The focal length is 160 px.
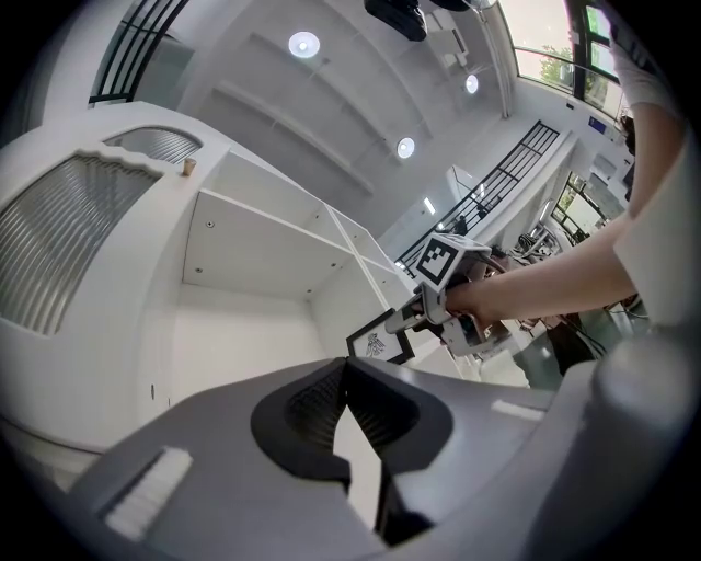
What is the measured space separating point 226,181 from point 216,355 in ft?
1.621

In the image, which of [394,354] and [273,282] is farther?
[273,282]

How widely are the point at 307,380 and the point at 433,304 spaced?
180 millimetres

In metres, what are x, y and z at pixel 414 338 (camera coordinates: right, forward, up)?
(0.239, 0.571, -0.221)

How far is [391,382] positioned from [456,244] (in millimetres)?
180

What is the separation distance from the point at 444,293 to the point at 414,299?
0.055 metres

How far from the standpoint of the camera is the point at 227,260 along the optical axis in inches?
11.88

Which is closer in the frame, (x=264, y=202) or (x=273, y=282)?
(x=273, y=282)

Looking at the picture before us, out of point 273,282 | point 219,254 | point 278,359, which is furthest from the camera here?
point 273,282

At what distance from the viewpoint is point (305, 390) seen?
0.221 feet

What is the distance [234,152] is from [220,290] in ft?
1.321

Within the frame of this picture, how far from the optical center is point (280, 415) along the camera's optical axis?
0.048 m

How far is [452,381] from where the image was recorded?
65 mm

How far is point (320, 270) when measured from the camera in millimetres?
458

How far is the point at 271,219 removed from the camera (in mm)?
284

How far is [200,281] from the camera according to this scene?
30.3cm

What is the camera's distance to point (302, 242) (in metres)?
0.359

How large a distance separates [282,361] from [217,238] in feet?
1.004

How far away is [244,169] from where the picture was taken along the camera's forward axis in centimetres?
40.5

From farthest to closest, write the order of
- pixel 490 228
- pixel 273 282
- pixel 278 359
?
pixel 490 228, pixel 273 282, pixel 278 359

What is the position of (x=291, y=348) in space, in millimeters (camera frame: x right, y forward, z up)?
(-152, 402, -185)

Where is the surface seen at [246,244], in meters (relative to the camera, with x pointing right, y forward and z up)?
(-0.208, 0.299, 0.068)

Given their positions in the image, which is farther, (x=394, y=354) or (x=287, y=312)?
(x=287, y=312)
